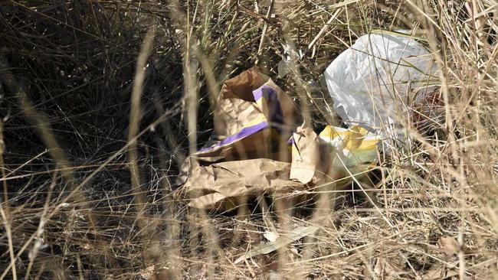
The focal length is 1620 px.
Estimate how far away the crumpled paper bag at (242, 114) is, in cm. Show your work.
Opposite edges: (194, 154), (290, 154)
Actual size ≈ 18.5 cm
Size in the image = 290 - 194 = 96 px
Distance from the camera = focal length × actual size / size in the image = 1620 × 18.5 / 96 = 312.2 cm
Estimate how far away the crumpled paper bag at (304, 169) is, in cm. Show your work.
Opposite edges: (183, 186), (378, 145)
Actual size ≈ 37.3 cm
Size in the image = √((378 - 183)² + (186 - 145)²) = 199 px
Distance from the camera = focal length × actual size / size in the image = 1620 × 37.3 / 199 = 303.6 cm
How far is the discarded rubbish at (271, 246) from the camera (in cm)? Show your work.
Opposite edges: (234, 261), (316, 225)
Actual size ≈ 16.3 cm
Size in the image = √((316 - 234)² + (261 - 225)²) = 90 px
Distance from the camera = focal length × actual size / size in the image = 1620 × 16.3 / 90 = 293.4 cm
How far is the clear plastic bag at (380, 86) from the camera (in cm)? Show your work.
Opposite edges: (339, 116), (421, 44)
Actual size ≈ 21.4 cm
Size in the image = √((421 - 339)² + (116 - 44)²) = 109 px
Distance from the camera = focal length × actual size / size in the image = 1620 × 21.4 / 109 = 318.1 cm
